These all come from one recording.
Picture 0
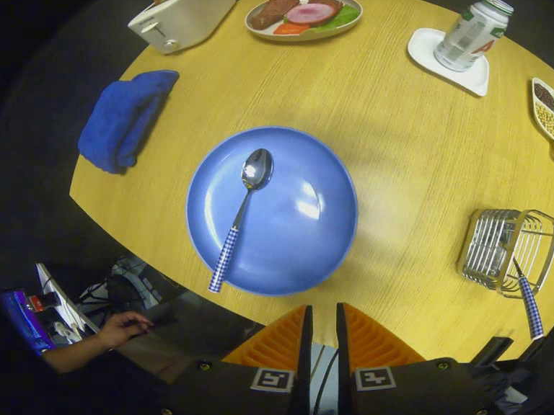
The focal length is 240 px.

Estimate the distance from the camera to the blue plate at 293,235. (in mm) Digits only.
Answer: 271
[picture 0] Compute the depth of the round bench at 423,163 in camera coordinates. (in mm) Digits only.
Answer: 242
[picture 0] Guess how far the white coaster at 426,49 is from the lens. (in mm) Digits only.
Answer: 232
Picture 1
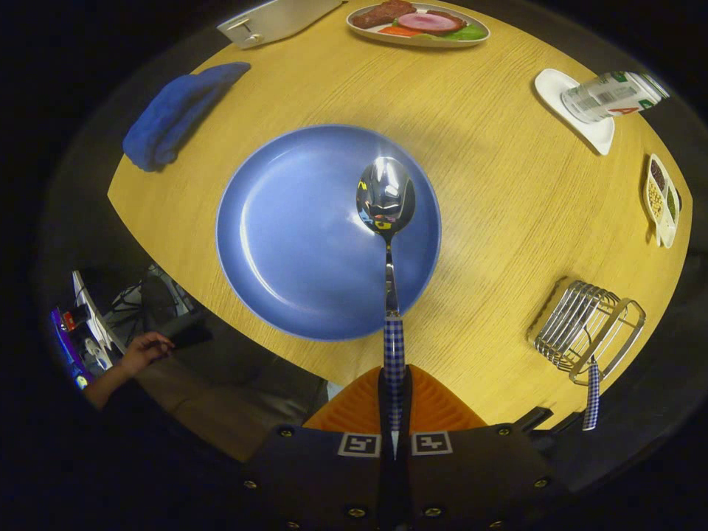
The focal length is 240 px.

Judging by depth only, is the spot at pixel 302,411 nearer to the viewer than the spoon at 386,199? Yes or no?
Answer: No.
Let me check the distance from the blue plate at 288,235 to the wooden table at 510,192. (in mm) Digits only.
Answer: 222
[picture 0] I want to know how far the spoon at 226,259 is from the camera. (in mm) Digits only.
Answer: 260
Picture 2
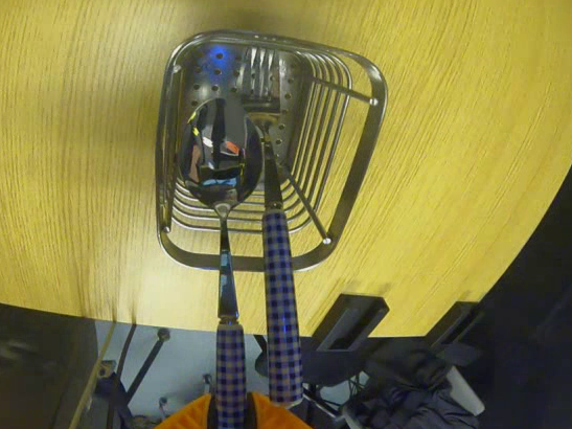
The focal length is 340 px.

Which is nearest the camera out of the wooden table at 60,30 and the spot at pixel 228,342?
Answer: spot at pixel 228,342
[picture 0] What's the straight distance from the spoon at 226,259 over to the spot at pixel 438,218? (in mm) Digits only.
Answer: 258
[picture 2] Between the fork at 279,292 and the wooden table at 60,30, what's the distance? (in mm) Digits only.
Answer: 218
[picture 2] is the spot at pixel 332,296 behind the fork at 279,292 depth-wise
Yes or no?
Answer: Yes.
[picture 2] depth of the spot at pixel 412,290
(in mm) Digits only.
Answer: 353
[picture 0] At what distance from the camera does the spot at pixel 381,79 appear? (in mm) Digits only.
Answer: 257
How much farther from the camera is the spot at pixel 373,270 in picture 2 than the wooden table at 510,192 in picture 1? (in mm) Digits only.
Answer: 128
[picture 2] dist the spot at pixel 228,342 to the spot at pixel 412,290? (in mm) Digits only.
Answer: 285
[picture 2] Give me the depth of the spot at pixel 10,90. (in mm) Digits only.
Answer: 158
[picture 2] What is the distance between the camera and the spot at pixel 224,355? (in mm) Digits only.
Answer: 119
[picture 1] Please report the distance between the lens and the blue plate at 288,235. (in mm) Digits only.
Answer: 223
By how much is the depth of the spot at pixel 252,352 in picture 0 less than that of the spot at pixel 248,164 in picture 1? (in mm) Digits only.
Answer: 102
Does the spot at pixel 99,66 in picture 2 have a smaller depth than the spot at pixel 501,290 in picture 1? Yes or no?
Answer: Yes.
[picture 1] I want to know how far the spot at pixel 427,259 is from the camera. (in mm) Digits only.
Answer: 193
